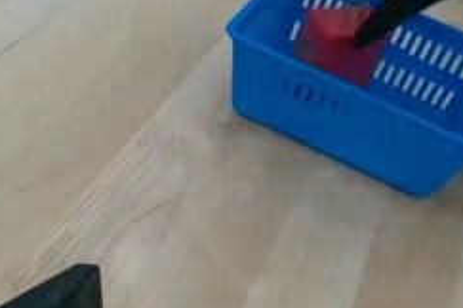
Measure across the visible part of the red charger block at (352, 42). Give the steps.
True span ≈ 4.9 cm
Edges: (304, 23), (382, 54)
Span in the image = √((382 - 304)² + (54 - 23)²) = 84 px
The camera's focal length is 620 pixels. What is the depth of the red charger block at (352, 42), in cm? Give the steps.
Distance = focal length · true span / span in the image = 620 · 4.9 / 84 = 36.2 cm
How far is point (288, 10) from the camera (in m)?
0.404
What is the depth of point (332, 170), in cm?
35.5
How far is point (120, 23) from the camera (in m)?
0.404
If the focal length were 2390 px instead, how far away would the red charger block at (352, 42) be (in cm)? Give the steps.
Distance = focal length · true span / span in the image = 2390 · 4.9 / 84 = 139.4 cm
